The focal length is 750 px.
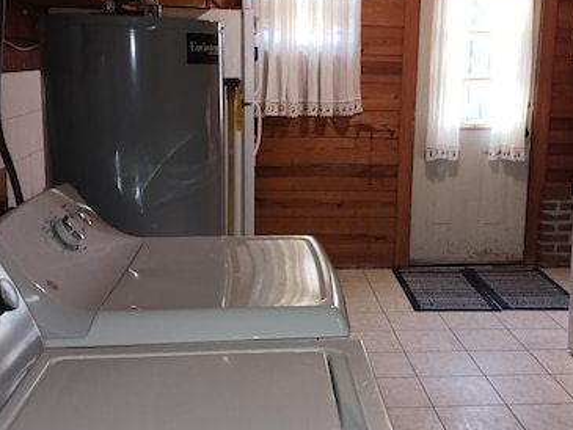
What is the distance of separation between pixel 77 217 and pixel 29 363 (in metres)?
0.53

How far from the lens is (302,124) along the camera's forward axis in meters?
4.56

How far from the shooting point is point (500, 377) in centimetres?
318

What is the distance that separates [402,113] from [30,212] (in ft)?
11.2

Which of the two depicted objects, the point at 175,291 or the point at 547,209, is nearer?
the point at 175,291

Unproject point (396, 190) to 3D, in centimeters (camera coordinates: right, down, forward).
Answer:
(70, -15, 469)

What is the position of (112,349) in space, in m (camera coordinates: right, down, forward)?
(-0.27, 0.21, 1.20)

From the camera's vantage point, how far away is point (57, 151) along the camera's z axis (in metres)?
2.09

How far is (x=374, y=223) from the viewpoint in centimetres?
474

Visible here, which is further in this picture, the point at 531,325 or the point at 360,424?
the point at 531,325

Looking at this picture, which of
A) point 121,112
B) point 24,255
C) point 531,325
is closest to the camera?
point 24,255

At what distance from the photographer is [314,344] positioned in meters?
1.20

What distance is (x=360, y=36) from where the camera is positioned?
4.43 m

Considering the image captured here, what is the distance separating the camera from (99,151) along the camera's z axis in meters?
2.05

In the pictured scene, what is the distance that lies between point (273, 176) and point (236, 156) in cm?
122

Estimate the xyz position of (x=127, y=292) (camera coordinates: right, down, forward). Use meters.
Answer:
(-0.29, 0.14, 1.38)

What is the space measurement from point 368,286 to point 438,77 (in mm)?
1352

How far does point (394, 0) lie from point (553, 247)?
1888mm

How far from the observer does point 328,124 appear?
4563mm

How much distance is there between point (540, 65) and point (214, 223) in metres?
2.97

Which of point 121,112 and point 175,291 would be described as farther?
point 121,112

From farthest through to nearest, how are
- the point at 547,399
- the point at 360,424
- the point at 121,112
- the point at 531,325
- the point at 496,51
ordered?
1. the point at 496,51
2. the point at 531,325
3. the point at 547,399
4. the point at 121,112
5. the point at 360,424

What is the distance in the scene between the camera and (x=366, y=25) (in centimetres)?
445
